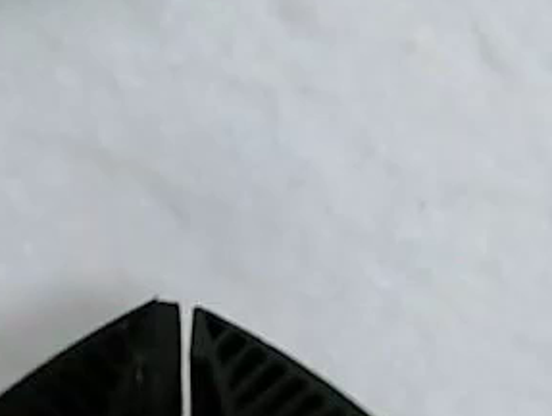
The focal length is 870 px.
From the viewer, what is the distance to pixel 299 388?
11.4 centimetres

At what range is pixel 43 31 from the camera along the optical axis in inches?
5.80

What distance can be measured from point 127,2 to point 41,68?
0.019 meters

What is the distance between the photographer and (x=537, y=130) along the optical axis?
0.147 meters

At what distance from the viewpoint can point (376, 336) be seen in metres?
0.139

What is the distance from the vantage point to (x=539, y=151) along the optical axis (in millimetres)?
146

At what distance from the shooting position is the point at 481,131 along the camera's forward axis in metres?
0.146

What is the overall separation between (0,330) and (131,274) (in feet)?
0.080

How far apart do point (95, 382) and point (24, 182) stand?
0.148 feet

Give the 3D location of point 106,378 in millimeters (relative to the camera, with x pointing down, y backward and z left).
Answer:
(22, -112, 22)

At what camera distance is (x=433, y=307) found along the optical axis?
141 millimetres

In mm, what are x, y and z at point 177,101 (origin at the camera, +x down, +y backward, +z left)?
(-18, -146, 17)

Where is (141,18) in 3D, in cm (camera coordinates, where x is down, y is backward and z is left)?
(-3.2, -14.8, 2.3)

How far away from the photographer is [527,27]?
0.487 feet

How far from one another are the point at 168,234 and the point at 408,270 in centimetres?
3.9

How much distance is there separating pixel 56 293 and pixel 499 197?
0.073m

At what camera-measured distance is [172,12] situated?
148 millimetres

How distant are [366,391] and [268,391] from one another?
3.4 centimetres
